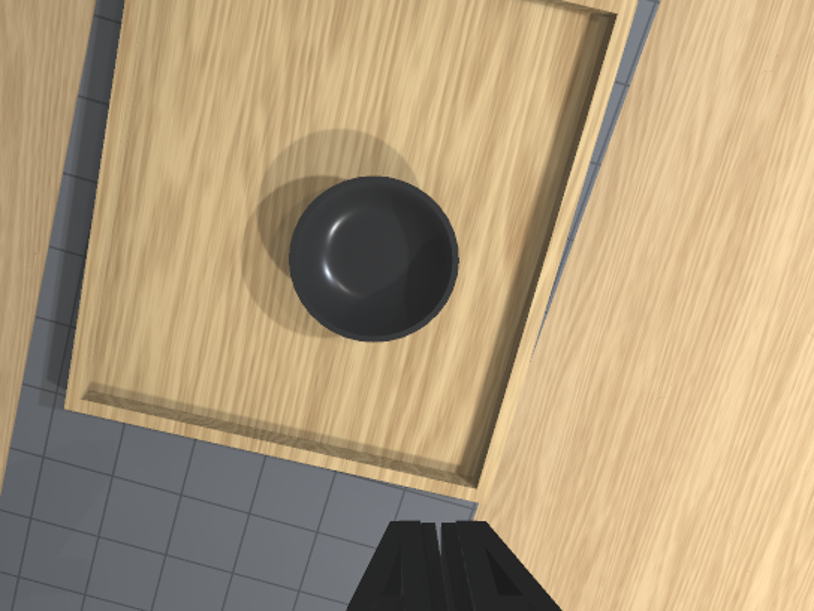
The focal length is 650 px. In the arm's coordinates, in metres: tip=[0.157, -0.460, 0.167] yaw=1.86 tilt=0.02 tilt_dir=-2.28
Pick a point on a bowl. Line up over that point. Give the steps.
Bowl: pixel (373, 259)
Going straight down, the gripper lands at: (399, 266)
Gap right in the picture ≈ -0.012 m
Gap up in the picture ≈ 0.004 m
Picture right, in the arm's axes = (cos(yaw), sin(yaw)) = (cos(1.86), sin(1.86)) = (-0.285, 0.958)
Picture up, in the arm's axes = (-sin(yaw), cos(yaw)) = (-0.958, -0.285)
Move = gap right × picture right + gap up × picture up = -0.012 × (-0.285, 0.958) + 0.004 × (-0.958, -0.285) = (0.000, -0.013) m
Target = tip + move = (0.157, -0.460) + (0.000, -0.013) = (0.157, -0.473) m
Length of the move = √(0.000² + (-0.013)²) = 0.013 m
Already lined up (within 0.02 m)? 0.013 < 0.02, so yes
